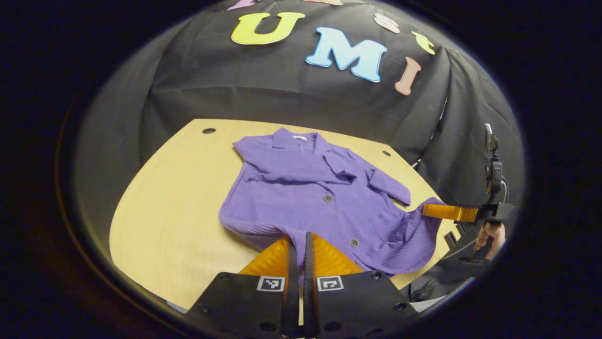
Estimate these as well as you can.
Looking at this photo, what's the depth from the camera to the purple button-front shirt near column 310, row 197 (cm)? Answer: It's about 34.3 cm away.
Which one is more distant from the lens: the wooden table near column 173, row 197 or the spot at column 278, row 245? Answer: I think the wooden table near column 173, row 197.
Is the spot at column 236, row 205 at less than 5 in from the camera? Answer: No
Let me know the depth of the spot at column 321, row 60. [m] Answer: 0.455 m, roughly.
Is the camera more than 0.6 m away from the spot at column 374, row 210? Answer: No
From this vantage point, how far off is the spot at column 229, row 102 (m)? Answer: 0.587 m.
